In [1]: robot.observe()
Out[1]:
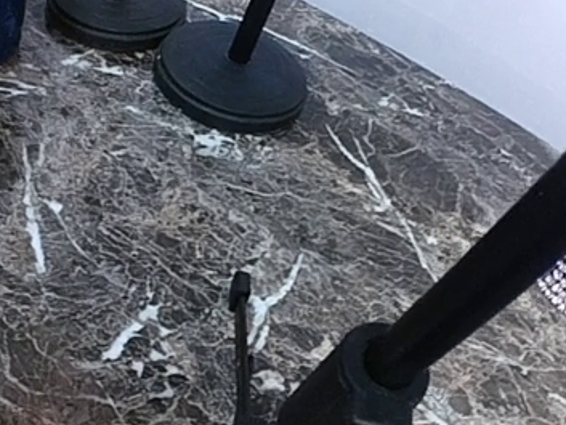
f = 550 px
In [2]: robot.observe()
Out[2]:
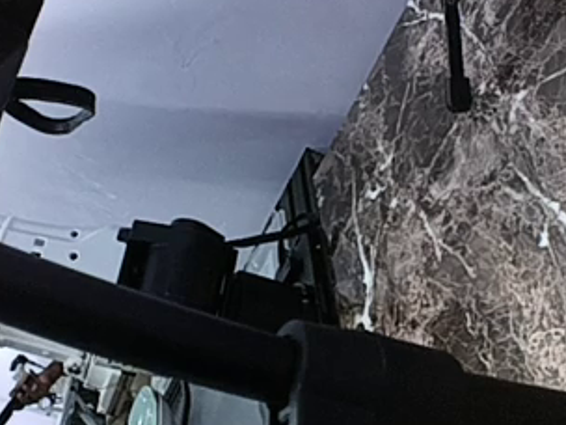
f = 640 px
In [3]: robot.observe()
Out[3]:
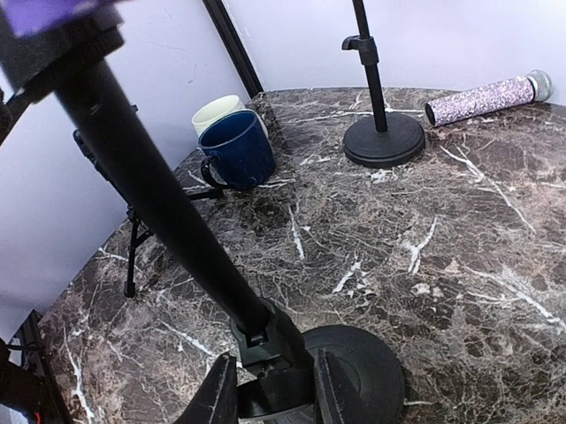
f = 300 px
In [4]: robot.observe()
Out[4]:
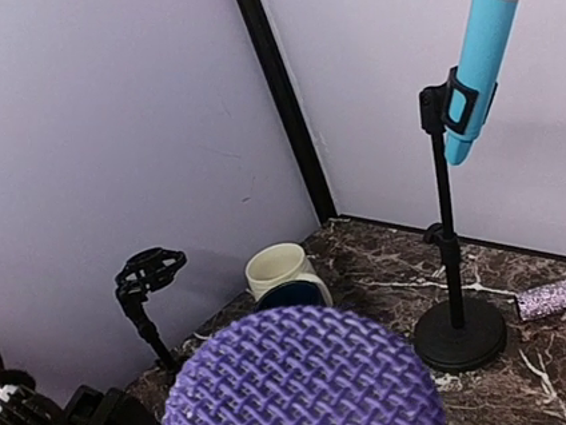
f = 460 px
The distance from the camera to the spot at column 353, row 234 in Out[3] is 305 millimetres.
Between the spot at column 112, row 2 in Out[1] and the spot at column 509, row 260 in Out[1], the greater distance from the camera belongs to the spot at column 112, row 2 in Out[1].
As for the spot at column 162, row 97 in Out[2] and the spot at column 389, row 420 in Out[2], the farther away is the spot at column 162, row 97 in Out[2].
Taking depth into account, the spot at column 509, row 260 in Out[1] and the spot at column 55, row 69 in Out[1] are 345 millimetres apart.
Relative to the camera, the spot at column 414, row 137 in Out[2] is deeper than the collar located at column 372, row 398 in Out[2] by 330 millimetres.
